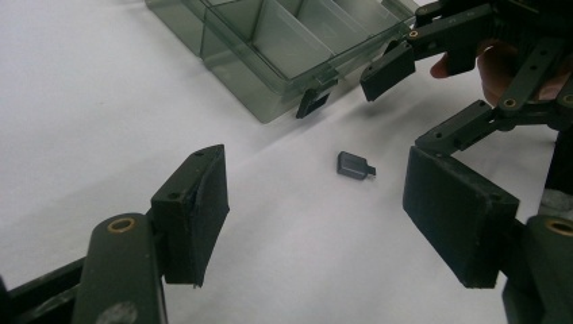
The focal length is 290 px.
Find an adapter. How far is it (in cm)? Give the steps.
Position in the image: (354, 166)
Edges: (352, 177), (359, 156)
Span in pixels = sqrt((359 - 352)**2 + (177 - 156)**2) = 22 px
True span ~ 1.5 cm
Depth = focal length * true span / span in pixels = 290 * 1.5 / 22 = 19.8 cm
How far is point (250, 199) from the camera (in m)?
0.16
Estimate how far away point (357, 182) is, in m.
0.19
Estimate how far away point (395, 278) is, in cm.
16.7
